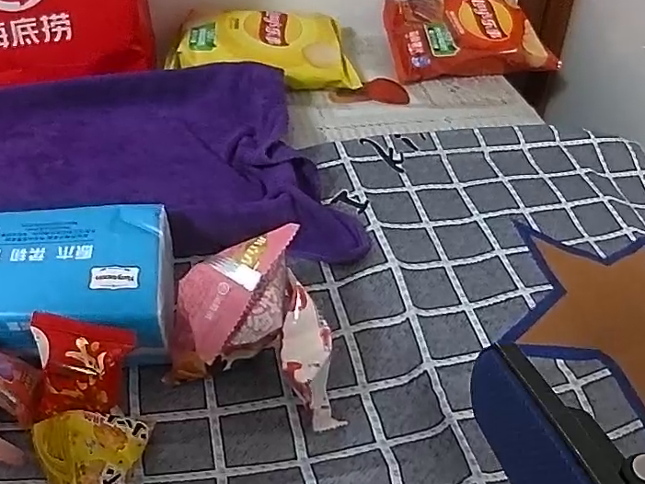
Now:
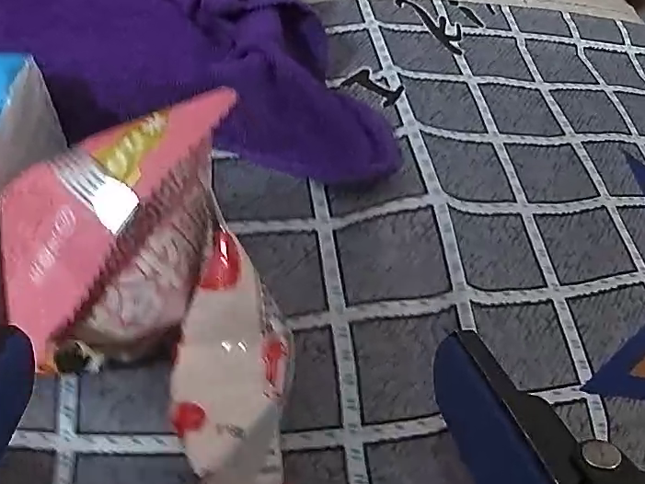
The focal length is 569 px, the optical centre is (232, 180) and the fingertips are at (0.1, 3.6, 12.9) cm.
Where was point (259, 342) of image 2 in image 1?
[320, 336]
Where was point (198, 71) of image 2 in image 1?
[239, 200]
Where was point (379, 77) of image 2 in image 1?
[353, 195]
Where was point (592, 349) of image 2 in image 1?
[490, 332]
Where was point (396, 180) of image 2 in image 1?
[369, 257]
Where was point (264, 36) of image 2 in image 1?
[285, 180]
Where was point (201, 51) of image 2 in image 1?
[238, 186]
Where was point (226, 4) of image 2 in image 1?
[258, 159]
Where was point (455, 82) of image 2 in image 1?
[401, 192]
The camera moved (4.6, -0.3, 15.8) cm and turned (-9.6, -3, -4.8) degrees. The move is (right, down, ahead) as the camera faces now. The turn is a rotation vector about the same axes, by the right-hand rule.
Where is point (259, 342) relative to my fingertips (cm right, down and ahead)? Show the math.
Match in image 1: (320, 336)
Lens distortion: small
Corrected for the turn = (320, 336) rotated by (9.6, 3, 4.8) degrees = (338, 246)
Parallax in y = 246 - 342 = -96 px
Pixels from centre = 246 - 180 = 66 px
Depth = (focal length * move down - pixels from centre * move ahead) / parallax = (569 * (-0.3) - 66 * 15.8) / (-96) = (-170.7 - 1042.8) / (-96) = -1213.5 / (-96) = 12.6 cm
Right of the camera = (x - centre x) * depth / focal length = (259 - 232) * 12.6 / 569 = 0.6 cm
Down from the camera = (y - centre y) * depth / focal length = (342 - 180) * 12.6 / 569 = 3.6 cm
Offset = (right, down, depth) - fingertips = (0.6, 3.6, 12.6) - (0.1, 3.6, 12.9) = (0.5, 0.0, -0.3) cm
Between the fingers? yes
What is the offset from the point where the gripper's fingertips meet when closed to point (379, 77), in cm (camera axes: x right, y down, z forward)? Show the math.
Match in image 1: (353, 195)
Lens distortion: too large to triangulate
Depth by eye ~ 25.0 cm
Right of the camera ~ 6.7 cm
Down from the camera ~ -4.7 cm
Offset = (right, down, depth) - fingertips = (6.7, -4.7, 25.0) - (0.1, 3.6, 12.9) = (6.6, -8.3, 12.1) cm
Between the fingers? no
